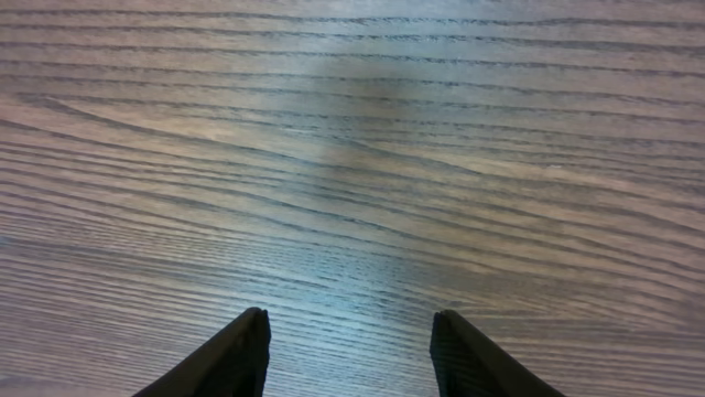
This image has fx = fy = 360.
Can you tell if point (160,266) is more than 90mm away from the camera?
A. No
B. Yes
B
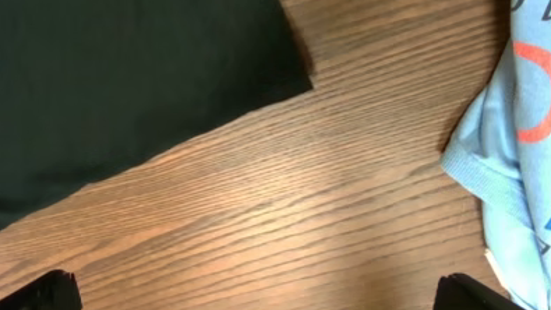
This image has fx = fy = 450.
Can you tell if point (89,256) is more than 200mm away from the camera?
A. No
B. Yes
B
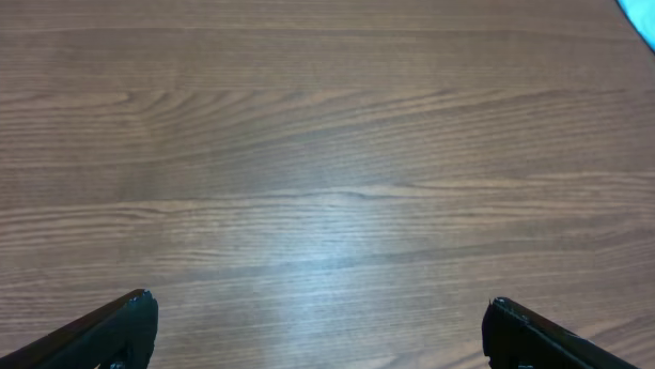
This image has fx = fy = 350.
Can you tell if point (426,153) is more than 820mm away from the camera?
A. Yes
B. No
B
